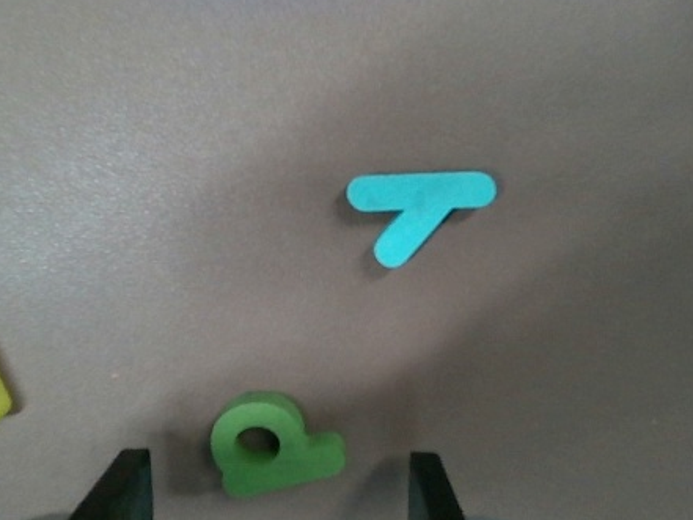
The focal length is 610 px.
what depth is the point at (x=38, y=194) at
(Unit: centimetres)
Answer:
15.1
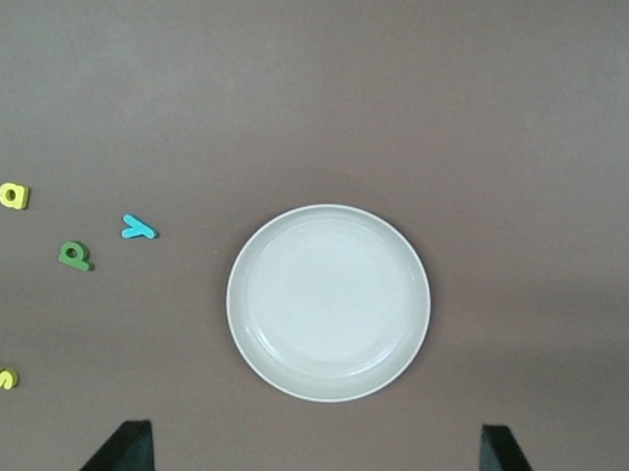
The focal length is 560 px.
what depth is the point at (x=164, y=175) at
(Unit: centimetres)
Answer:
56.4
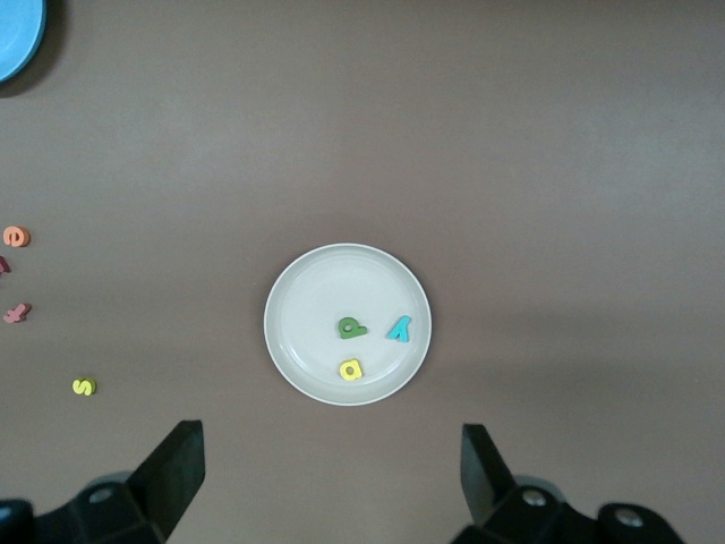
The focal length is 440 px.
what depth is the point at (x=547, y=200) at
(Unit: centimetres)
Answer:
51.3
